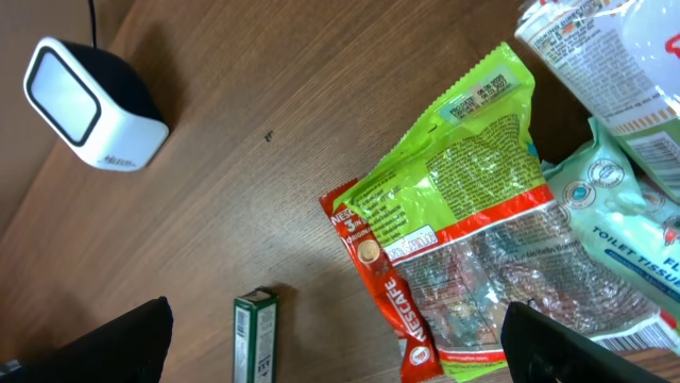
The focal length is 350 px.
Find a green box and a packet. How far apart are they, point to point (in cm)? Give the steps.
Green box: pixel (256, 306), depth ≈ 29.5 cm
Packet: pixel (454, 201), depth ≈ 19.2 cm
Gap across the image ≈ 16.3 cm
Depth gap = 29.5 - 19.2 = 10.3 cm
Distance = √(gap across the image² + depth gap²) = √(16.3² + 10.3²) = 19.3 cm
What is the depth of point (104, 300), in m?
0.486
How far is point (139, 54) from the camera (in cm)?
40.1
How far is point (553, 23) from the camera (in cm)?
15.0
